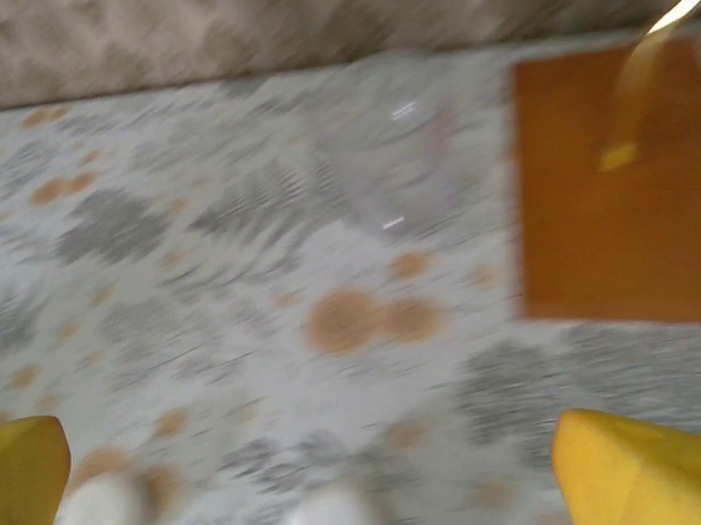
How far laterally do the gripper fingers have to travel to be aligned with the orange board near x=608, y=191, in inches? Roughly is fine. 7 inches to the right.
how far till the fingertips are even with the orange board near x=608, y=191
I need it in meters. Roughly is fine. 0.19 meters.
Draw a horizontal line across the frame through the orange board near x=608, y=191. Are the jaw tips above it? No.
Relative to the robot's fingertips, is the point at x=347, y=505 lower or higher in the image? Lower.
